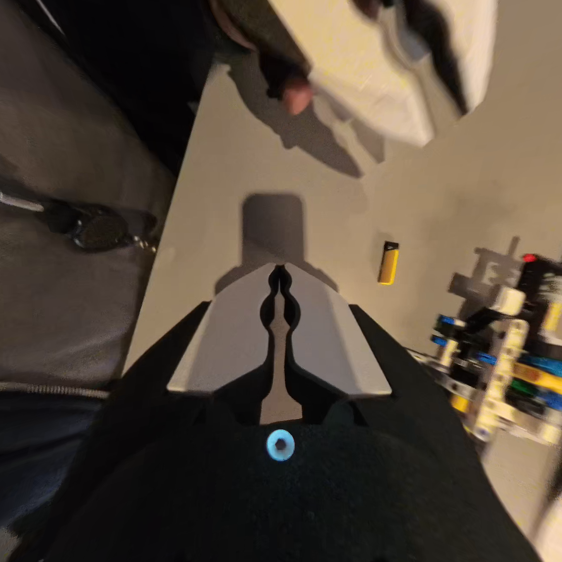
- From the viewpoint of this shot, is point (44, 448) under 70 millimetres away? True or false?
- False.
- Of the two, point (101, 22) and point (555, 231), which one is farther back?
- Point (555, 231).
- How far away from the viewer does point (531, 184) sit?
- 176 millimetres.
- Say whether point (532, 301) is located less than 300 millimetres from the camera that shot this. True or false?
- True.
